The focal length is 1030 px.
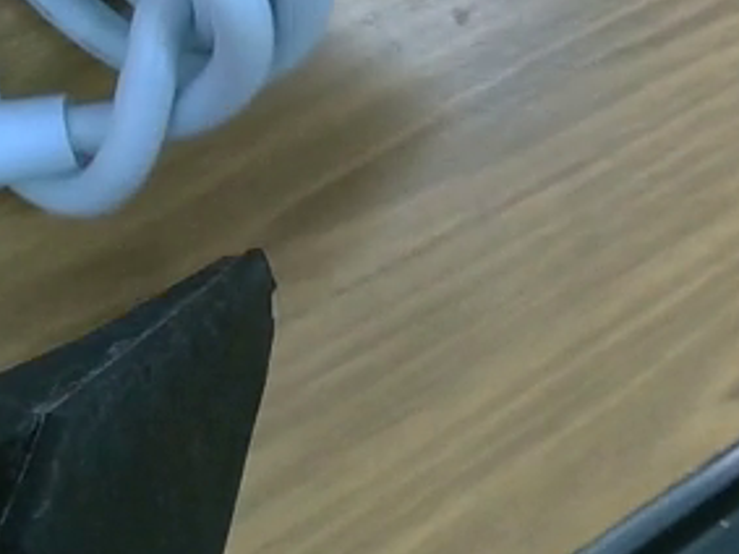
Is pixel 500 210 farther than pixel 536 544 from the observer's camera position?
No

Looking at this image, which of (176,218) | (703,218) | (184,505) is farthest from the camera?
(703,218)

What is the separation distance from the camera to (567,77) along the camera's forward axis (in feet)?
0.642

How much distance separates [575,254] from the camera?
8.37 inches

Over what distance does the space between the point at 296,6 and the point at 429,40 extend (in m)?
0.063

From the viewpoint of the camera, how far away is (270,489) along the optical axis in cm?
20.6

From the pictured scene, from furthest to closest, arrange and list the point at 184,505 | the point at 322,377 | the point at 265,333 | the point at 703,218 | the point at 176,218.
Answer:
the point at 703,218, the point at 322,377, the point at 176,218, the point at 265,333, the point at 184,505

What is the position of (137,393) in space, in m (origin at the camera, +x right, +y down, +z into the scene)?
(-0.023, 0.011, 0.111)

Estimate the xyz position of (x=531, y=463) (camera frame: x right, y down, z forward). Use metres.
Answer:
(0.036, 0.041, 0.229)

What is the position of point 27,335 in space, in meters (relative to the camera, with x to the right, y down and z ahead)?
(-0.054, 0.009, 0.178)

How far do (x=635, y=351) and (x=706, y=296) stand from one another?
2.2 centimetres

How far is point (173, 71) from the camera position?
0.436 ft

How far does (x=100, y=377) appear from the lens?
0.345ft

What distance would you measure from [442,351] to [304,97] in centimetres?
6.1

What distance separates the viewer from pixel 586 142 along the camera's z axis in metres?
0.203

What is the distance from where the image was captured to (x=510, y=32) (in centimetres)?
18.8

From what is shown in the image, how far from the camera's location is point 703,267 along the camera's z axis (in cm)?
22.7

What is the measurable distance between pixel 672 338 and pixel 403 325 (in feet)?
0.227

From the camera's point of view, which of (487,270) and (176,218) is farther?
(487,270)

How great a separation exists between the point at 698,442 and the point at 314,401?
102 millimetres

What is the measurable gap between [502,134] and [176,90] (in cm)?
7.8

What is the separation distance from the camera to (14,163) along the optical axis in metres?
0.145
